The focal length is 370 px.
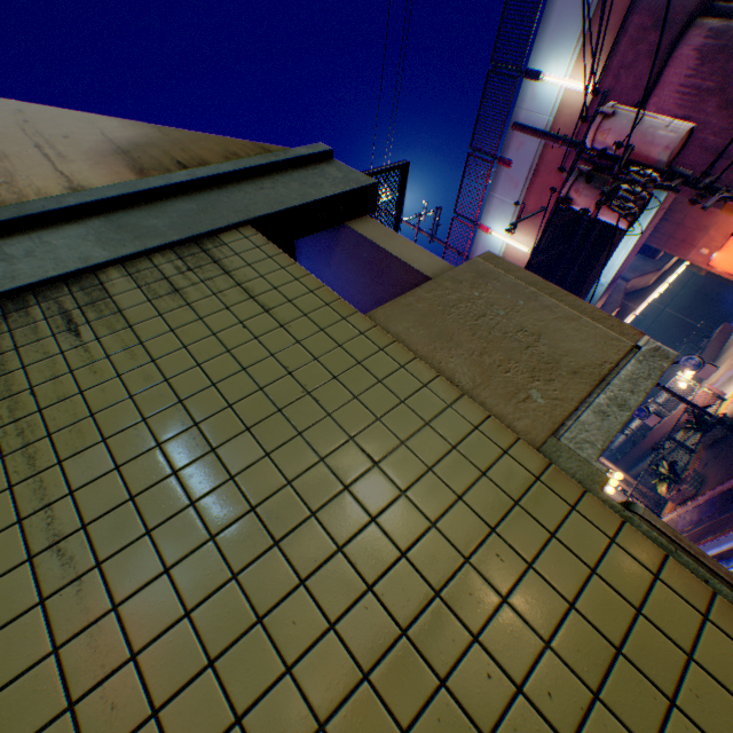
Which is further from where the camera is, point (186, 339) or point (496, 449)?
point (186, 339)

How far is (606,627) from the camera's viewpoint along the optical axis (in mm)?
1034

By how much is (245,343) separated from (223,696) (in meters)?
1.23

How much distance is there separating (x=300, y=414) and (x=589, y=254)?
18076 millimetres

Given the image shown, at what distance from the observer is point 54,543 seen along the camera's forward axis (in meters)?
1.08

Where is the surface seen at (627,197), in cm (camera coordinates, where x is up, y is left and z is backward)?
(318, -491, -690)

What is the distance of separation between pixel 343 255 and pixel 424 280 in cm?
93

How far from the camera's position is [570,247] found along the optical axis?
1584 cm

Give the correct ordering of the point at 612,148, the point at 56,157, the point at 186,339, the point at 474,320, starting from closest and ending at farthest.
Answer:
1. the point at 186,339
2. the point at 474,320
3. the point at 56,157
4. the point at 612,148

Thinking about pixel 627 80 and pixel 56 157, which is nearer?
pixel 56 157

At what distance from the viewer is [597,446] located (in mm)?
1499

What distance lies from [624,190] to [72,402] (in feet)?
29.3

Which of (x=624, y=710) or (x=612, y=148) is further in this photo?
(x=612, y=148)

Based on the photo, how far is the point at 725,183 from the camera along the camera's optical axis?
8.84 m

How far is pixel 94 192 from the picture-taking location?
2344mm

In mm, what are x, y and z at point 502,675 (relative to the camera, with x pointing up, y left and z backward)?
(-799, -351, -949)

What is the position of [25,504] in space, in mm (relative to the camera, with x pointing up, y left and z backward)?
(-434, 1072, -1153)

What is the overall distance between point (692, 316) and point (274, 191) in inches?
2353

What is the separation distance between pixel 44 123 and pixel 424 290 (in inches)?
160

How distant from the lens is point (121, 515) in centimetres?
115

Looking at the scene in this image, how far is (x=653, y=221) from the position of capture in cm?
1886

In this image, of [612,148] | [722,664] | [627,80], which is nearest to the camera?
[722,664]

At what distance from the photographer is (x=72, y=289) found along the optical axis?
1868mm
